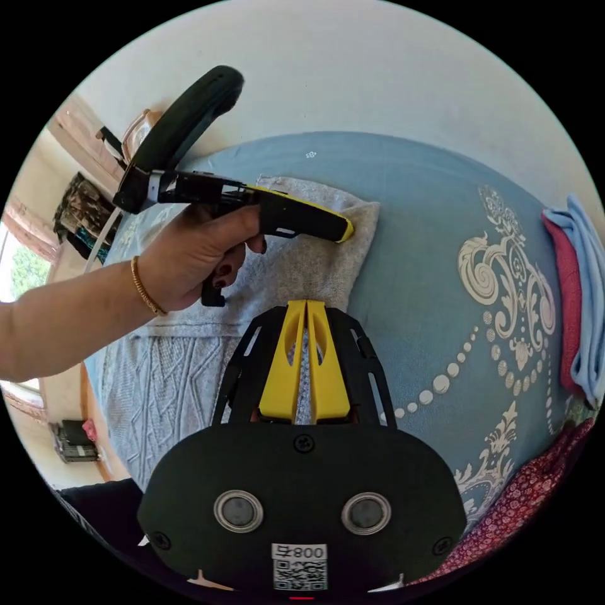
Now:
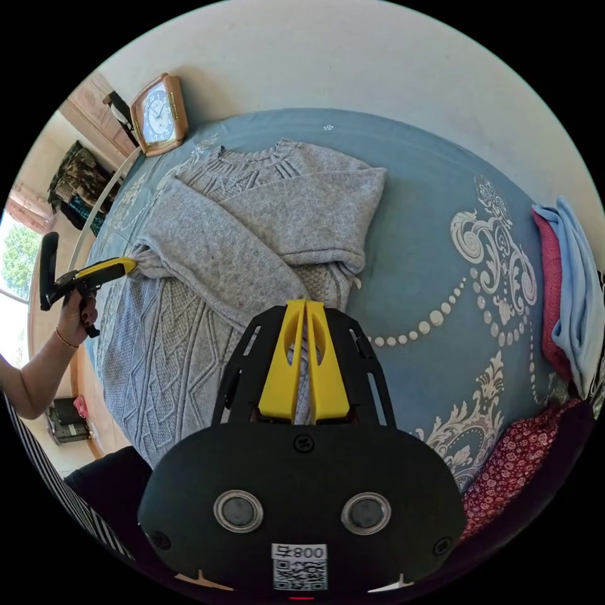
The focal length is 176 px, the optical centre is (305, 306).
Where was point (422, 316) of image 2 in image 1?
[424, 383]
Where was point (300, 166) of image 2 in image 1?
hidden
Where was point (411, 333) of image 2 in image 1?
[410, 405]
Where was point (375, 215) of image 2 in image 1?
[367, 262]
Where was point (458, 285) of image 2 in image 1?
[469, 337]
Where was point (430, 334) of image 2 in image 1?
[434, 404]
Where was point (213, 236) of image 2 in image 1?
hidden
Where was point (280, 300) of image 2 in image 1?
hidden
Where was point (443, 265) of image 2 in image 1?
[450, 315]
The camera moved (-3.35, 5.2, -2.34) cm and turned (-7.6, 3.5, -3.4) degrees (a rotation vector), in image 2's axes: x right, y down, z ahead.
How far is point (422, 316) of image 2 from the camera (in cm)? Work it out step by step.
Match in image 1: (424, 383)
Lens distortion: too large to triangulate
Depth by eye ~ 18.2 cm
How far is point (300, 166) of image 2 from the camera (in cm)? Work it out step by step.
Match in image 1: hidden, so can't triangulate
Depth by eye ~ 22.7 cm
